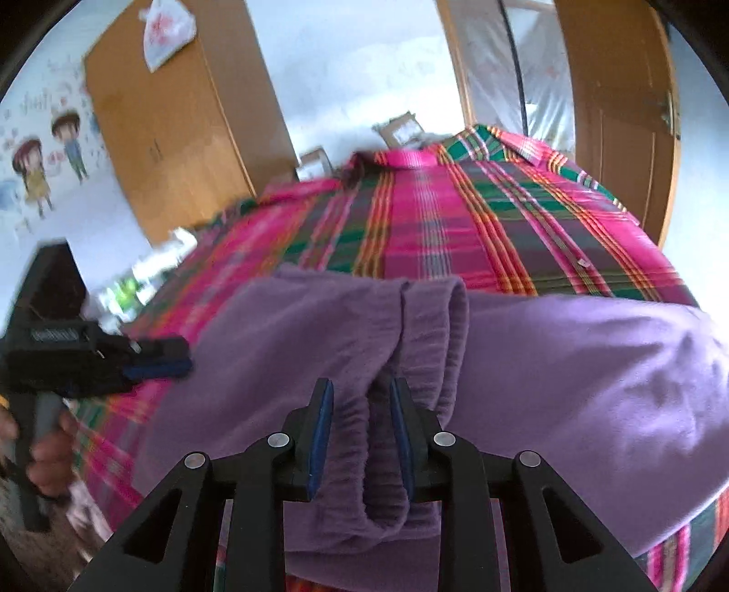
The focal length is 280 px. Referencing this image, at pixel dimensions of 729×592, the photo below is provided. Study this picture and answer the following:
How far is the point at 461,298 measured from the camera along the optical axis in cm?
16.1

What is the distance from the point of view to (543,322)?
15.0 cm

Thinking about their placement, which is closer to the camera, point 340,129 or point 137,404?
point 137,404

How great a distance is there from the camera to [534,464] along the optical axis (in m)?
0.06

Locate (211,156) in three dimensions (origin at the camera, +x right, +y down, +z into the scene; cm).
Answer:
(-62.2, -64.2, 89.9)

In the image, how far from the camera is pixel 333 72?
1.05 meters

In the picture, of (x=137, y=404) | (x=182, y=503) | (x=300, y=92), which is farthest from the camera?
(x=300, y=92)

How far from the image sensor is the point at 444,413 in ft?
0.42

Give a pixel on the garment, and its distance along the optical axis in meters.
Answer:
[570,364], 0.128 meters

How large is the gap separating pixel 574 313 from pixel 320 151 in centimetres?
154.4

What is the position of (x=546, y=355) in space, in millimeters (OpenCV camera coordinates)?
(106, 24, 137)

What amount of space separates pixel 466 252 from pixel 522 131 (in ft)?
5.76

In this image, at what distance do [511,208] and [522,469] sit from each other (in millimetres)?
335

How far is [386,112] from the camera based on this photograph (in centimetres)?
118.2

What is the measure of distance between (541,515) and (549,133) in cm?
206.7

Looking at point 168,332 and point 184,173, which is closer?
point 168,332

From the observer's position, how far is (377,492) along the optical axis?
4.23 inches

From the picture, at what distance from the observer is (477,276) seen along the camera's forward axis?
8.90 inches
